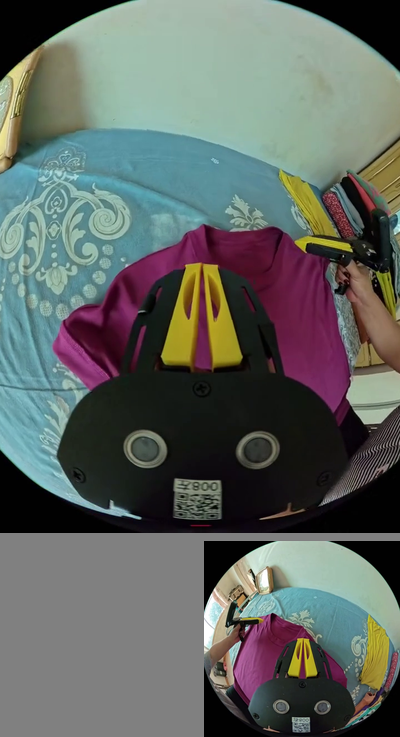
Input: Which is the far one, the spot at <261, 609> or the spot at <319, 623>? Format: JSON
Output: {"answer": "spot at <261, 609>"}
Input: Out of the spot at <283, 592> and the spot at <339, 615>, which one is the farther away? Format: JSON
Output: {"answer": "spot at <283, 592>"}
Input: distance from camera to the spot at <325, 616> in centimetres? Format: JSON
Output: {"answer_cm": 23.8}
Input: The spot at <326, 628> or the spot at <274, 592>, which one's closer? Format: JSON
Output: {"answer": "spot at <326, 628>"}
